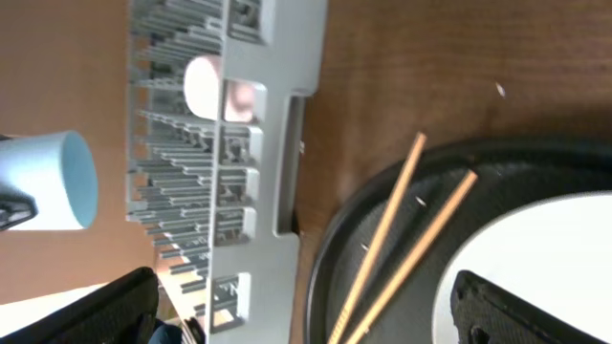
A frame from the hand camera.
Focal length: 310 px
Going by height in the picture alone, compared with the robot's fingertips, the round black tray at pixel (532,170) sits higher.
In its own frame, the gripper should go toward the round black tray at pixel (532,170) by 126 mm to the right and 1 mm up.
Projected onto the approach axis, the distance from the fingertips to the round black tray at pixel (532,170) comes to 84 mm.
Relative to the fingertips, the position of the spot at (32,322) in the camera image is lower.
